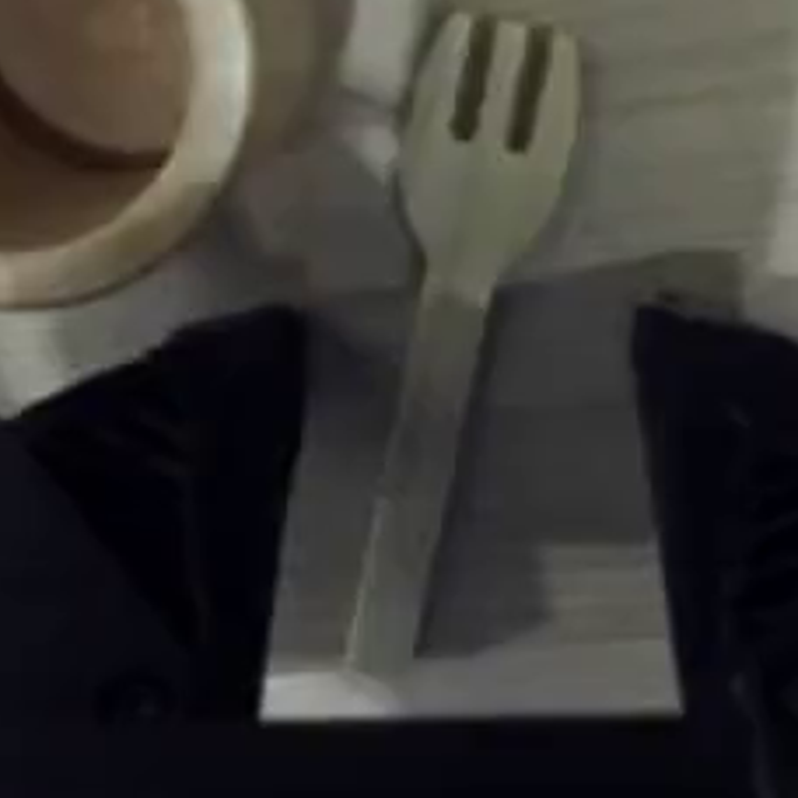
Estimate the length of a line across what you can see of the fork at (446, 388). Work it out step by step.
Physical span ≈ 11.2 cm
Opposite edges: (396, 674), (512, 20)
Apparent span = √((512 − 396)² + (674 − 20)²) = 664 px
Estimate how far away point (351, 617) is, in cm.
22.2
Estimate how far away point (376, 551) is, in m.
0.213
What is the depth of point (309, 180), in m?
0.203
